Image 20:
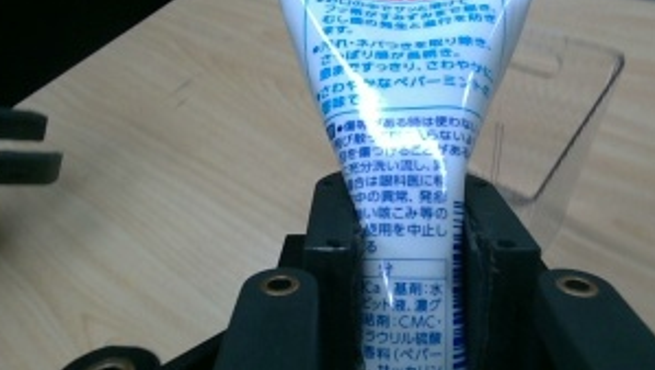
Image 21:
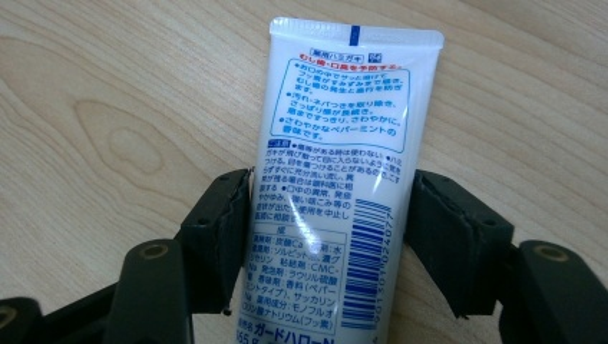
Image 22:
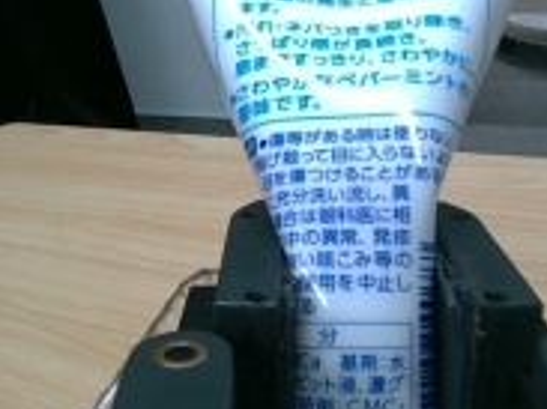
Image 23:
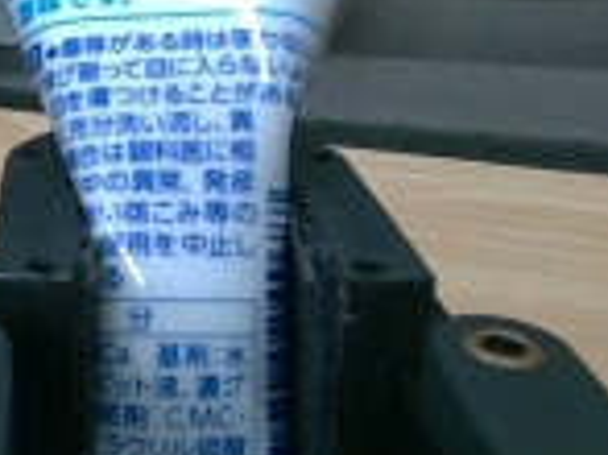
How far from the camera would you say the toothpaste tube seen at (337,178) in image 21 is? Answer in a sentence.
In camera coordinates, the toothpaste tube seen at (337,178) in image 21 has a depth of 9.0 cm.
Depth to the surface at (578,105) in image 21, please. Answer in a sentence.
Measured from the camera, the surface at (578,105) in image 21 is 11.0 cm away.
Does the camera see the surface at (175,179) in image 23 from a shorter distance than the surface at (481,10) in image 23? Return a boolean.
True
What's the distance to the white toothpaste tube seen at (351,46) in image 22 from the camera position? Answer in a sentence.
The white toothpaste tube seen at (351,46) in image 22 has a depth from the camera of 9.3 cm.
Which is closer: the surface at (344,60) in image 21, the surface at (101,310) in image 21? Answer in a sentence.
Of the two, the surface at (344,60) in image 21 and the surface at (101,310) in image 21, the one nearest the camera is the surface at (101,310) in image 21.
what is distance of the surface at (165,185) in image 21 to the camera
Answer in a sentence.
Measured from the camera, the surface at (165,185) in image 21 is 11.6 cm away.
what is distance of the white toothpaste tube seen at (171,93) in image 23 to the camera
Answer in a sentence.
Along the camera's viewing axis, the white toothpaste tube seen at (171,93) in image 23 is 8.9 cm out.
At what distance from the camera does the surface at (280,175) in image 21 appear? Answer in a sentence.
Seen from the camera, the surface at (280,175) in image 21 lies at a depth of 9.1 cm.
